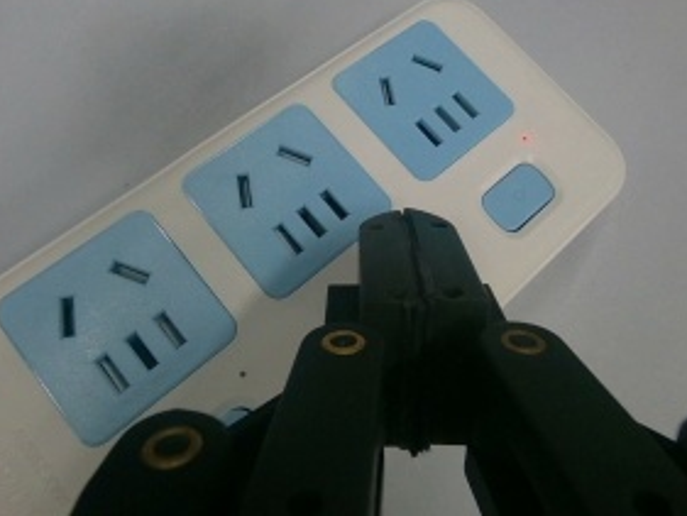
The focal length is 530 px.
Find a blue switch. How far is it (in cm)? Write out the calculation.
Pixel: (517, 196)
Edges: (502, 180), (535, 213)
Span in the image = sqrt((535 - 502)^2 + (213 - 180)^2) = 47 px
True span ≈ 1.1 cm
Distance from the camera = focal length * true span / span in the image = 530 * 1.1 / 47 = 12.4 cm
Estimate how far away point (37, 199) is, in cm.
13.8
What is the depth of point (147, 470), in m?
0.053
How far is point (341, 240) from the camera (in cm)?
11.4
